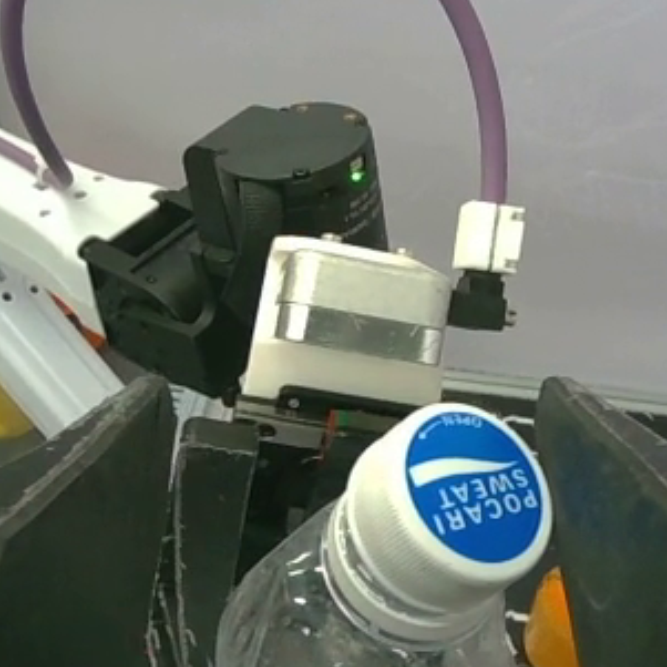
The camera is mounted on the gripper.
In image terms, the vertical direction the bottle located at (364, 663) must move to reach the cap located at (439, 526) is up.
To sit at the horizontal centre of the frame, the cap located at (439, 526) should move left.
